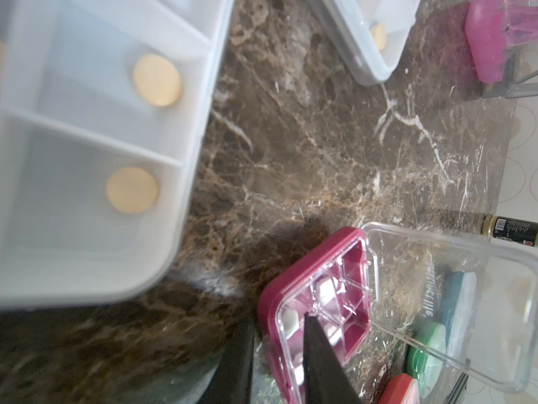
Compute the lateral displacement of the dark pink pill box located at (321,287) from the center of the fingertips. (in metres) Leave out the unit. Positive means right. -> 0.022
How much farther forward along the approach axis is the dark pink pill box located at (321,287) than the fingertips? (in metres) Leave out the unit. -> 0.022
